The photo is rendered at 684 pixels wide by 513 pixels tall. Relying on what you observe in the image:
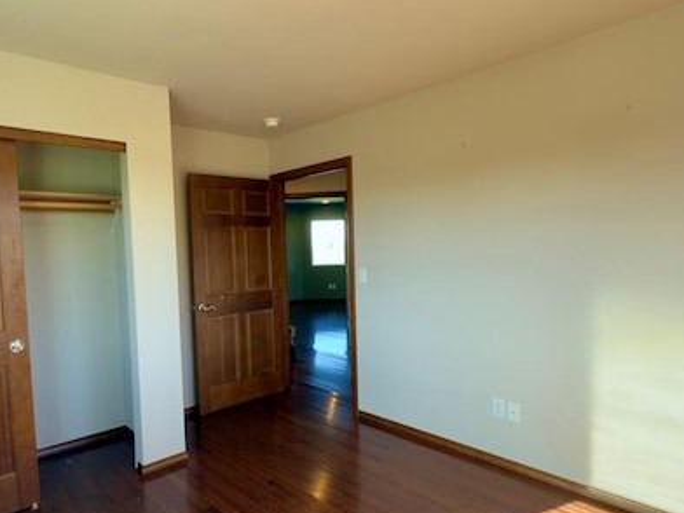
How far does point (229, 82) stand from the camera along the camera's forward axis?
9.64ft

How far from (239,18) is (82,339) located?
247 cm

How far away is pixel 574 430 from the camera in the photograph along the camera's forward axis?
8.95 feet

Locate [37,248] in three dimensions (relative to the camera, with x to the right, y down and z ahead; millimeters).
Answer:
(-2144, -54, 2869)

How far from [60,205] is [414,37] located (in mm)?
2469

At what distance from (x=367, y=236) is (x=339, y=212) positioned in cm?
697

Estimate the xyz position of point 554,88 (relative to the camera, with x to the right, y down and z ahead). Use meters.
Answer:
(1.20, -0.97, 2.79)

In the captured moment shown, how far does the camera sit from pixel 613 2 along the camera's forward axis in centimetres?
234

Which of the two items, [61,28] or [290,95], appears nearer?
[61,28]

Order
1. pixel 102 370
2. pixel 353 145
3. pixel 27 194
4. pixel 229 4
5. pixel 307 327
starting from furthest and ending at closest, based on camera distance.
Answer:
pixel 307 327 > pixel 353 145 > pixel 102 370 > pixel 27 194 > pixel 229 4

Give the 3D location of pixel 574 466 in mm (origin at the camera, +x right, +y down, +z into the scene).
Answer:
(1338, 1241, 2730)

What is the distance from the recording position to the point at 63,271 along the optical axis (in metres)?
2.99

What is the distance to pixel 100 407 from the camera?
3.17 metres

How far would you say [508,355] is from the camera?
2.97 metres

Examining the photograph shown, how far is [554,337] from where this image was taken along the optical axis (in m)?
2.80

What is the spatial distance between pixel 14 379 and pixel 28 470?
540mm

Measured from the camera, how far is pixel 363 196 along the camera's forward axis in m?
3.75

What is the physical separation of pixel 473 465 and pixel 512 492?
35 centimetres

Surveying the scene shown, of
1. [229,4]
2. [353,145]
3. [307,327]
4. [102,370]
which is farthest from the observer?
[307,327]

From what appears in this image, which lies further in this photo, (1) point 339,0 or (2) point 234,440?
(2) point 234,440

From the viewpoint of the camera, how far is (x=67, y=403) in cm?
300

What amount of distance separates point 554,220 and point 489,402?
48.8 inches

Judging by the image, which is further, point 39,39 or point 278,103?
point 278,103
